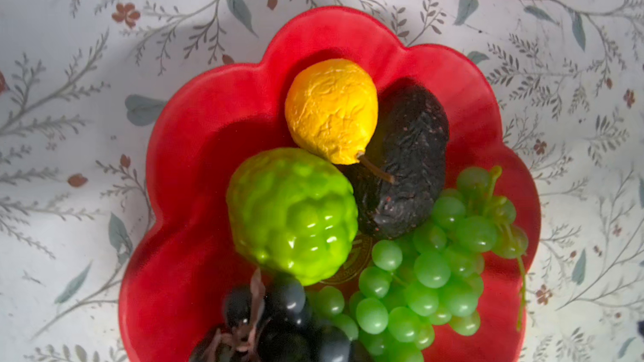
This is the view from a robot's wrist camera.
Input: Is a gripper opening of 3 centimetres wide enough to fit around the lime-green knobbly ball? Answer yes or no.
Output: no
Input: Toward the lime-green knobbly ball in the image: is the red scalloped fruit bowl at 220,122 moved up or down?
Output: down
